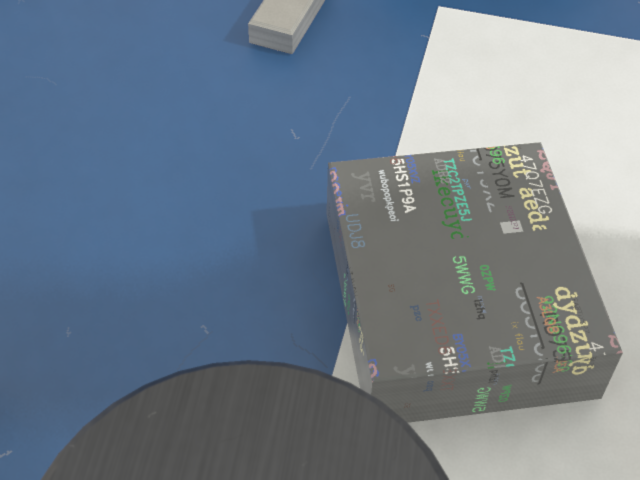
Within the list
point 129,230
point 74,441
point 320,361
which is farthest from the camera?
point 129,230

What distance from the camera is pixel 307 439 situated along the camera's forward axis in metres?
0.153

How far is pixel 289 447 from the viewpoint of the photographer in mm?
152

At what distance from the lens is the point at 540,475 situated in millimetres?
289

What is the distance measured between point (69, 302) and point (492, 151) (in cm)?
14.7

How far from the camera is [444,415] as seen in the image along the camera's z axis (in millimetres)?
298

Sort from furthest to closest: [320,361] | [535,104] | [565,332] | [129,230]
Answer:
[535,104] → [129,230] → [320,361] → [565,332]

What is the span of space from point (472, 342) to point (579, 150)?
0.118 meters

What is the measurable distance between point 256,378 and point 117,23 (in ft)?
0.939

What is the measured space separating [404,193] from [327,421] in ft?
0.562

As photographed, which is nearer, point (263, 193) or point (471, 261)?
point (471, 261)

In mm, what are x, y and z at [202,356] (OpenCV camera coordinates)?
(-37, 36, 313)

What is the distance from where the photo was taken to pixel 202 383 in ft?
0.521

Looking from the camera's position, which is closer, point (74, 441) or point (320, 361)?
point (74, 441)

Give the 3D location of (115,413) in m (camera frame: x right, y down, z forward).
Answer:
(-0.032, 0.027, 0.155)

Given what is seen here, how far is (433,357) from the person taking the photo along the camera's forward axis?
0.921 feet

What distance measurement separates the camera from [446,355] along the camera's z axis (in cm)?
28.1

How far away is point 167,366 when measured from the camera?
1.020 feet

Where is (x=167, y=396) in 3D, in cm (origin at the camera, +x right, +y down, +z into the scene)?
(-2.4, 2.5, 15.7)

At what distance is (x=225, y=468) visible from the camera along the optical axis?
0.150 m

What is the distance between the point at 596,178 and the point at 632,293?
0.051 meters

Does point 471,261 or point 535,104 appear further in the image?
point 535,104
